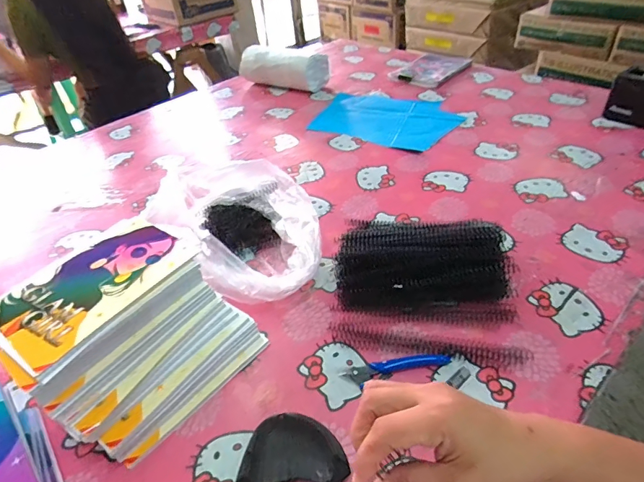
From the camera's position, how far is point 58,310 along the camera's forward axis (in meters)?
0.44

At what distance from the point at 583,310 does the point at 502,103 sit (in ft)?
2.06

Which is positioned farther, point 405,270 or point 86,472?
point 405,270

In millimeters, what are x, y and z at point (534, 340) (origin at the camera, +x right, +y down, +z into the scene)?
(255, 120, 492)

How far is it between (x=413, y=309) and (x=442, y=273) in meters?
0.06

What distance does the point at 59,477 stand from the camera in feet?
1.39

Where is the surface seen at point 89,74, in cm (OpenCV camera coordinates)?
(-84.3, -60.4, 148.6)

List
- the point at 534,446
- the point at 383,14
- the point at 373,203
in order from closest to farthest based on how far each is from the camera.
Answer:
the point at 534,446 → the point at 373,203 → the point at 383,14

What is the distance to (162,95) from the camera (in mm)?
1754

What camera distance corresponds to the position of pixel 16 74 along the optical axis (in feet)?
5.10

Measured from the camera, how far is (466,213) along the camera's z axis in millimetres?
683

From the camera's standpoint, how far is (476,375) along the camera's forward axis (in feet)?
1.52

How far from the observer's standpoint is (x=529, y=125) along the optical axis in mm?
870

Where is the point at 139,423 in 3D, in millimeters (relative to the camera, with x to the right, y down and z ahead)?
(-192, 192, 432)

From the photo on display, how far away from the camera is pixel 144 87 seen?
65.10 inches

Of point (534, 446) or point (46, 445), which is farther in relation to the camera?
point (46, 445)

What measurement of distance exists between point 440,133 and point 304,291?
20.23 inches

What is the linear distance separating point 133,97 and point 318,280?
141.3cm

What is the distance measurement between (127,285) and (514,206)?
1.947 feet

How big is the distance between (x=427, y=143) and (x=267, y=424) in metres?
0.64

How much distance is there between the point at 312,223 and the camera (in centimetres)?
58.5

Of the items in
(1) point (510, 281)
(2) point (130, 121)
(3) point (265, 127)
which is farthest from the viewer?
(2) point (130, 121)
